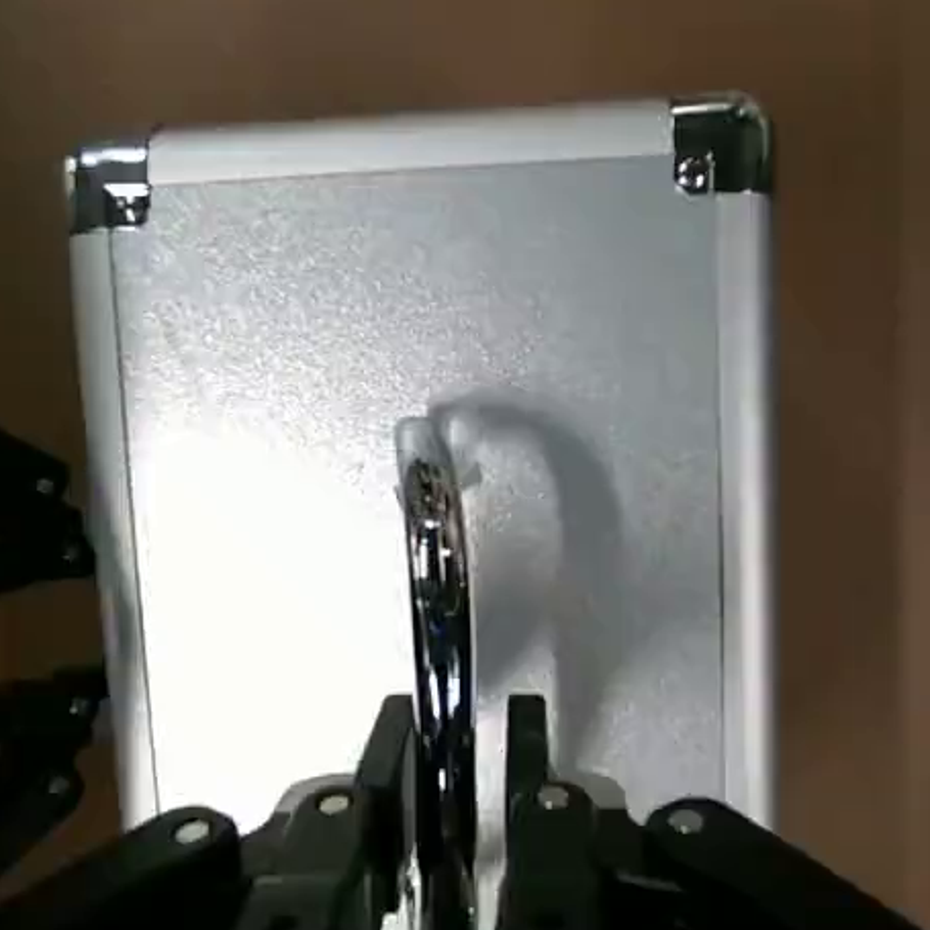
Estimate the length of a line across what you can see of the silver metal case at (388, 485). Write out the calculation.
Physical size ~ 15.4 cm
Edges: (91, 504), (769, 462)
Apparent size = sqrt((769 - 91)**2 + (504 - 462)**2) = 679 px
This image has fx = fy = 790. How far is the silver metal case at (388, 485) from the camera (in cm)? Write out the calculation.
Distance from the camera = focal length * physical size / apparent size = 790 * 15.4 / 679 = 17.9 cm
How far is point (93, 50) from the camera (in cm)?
32.6
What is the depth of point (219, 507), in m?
0.180
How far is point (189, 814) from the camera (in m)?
0.106
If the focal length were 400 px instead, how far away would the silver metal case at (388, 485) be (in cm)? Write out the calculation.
Distance from the camera = focal length * physical size / apparent size = 400 * 15.4 / 679 = 9.1 cm
